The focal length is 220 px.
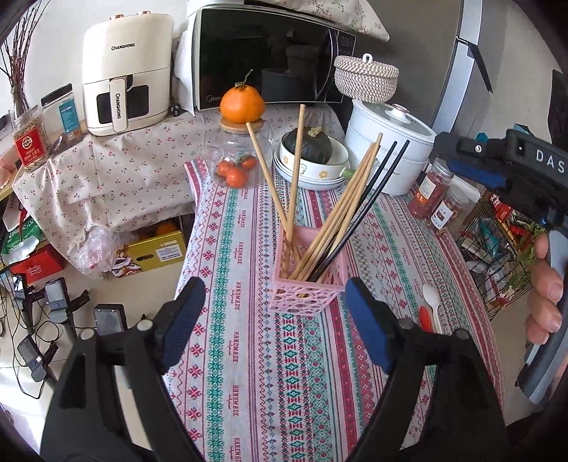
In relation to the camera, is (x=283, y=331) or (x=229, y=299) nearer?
(x=283, y=331)

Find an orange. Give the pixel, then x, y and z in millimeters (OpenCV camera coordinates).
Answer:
(242, 103), at (-53, -201, 325)

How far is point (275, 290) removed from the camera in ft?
0.717

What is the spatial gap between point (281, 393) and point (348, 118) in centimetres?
77.5

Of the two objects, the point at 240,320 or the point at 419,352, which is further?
the point at 240,320

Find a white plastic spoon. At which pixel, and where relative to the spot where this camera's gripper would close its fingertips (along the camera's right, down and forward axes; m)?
(432, 302), offset (0.272, 0.100, 0.152)

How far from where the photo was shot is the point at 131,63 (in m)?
0.286

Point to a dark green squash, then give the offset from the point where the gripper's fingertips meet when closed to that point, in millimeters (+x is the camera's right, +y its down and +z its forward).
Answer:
(312,145), offset (74, -184, 266)

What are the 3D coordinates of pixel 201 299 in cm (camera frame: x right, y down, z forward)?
(-3.7, 3.8, 10.1)

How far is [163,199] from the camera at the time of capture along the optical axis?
0.523m

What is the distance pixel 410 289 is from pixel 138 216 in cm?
61.9

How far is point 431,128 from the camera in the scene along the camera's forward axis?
507mm

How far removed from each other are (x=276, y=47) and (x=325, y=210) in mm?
394

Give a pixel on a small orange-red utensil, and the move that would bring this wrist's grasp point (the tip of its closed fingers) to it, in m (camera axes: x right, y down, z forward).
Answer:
(425, 318), offset (0.242, 0.117, 0.133)

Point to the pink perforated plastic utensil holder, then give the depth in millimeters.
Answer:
(306, 284), 198 millimeters

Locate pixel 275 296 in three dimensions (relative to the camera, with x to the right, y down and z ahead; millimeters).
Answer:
(1, 80, 232)

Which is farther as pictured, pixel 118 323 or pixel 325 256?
pixel 118 323

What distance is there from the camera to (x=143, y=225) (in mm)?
522

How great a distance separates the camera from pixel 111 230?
43.3 cm

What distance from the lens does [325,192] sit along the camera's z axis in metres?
0.453

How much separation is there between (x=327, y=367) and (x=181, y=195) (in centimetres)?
52.2

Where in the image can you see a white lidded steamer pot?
(412, 149)

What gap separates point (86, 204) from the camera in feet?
1.294
